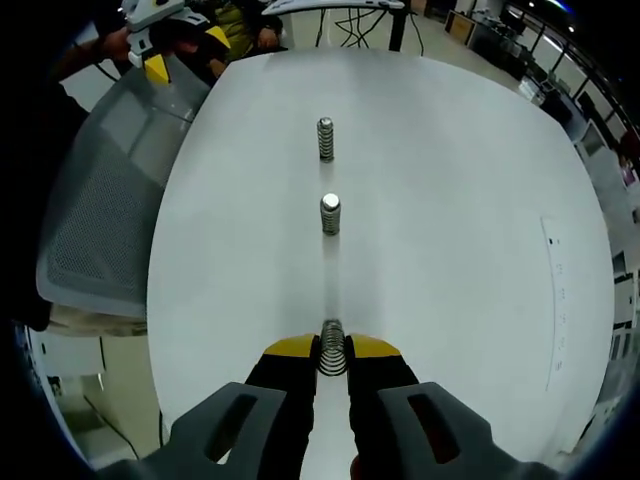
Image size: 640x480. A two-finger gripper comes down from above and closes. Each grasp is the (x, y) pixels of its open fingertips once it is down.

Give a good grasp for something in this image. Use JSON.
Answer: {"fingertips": [[307, 141], [343, 148]]}

